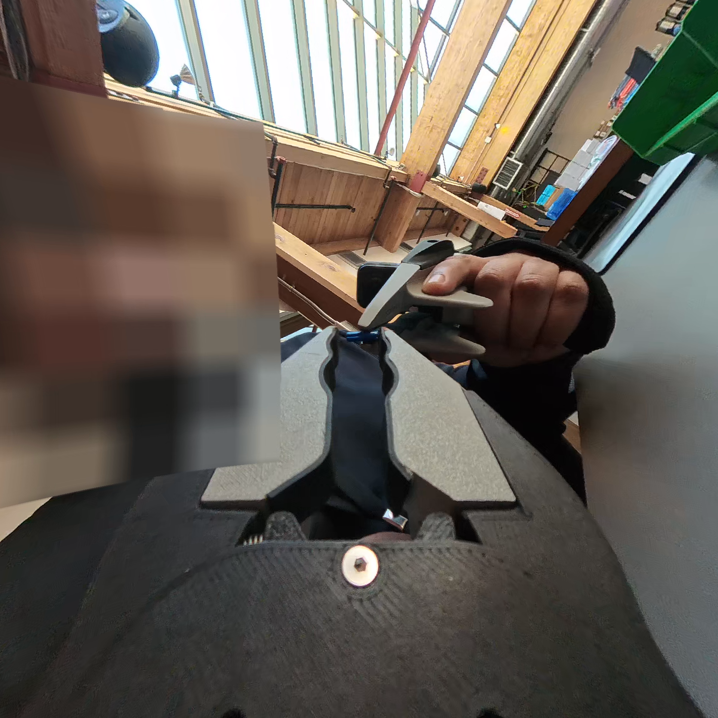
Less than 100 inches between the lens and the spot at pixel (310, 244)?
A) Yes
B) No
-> B) No
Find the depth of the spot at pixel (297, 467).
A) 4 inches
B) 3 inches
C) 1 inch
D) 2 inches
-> B) 3 inches
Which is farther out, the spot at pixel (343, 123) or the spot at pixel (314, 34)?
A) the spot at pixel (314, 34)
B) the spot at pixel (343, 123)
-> B) the spot at pixel (343, 123)
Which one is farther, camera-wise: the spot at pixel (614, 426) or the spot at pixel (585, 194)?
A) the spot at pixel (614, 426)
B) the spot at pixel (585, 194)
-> B) the spot at pixel (585, 194)
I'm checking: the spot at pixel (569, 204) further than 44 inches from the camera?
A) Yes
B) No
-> B) No
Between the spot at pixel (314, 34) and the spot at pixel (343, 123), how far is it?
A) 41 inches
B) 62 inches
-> A) 41 inches
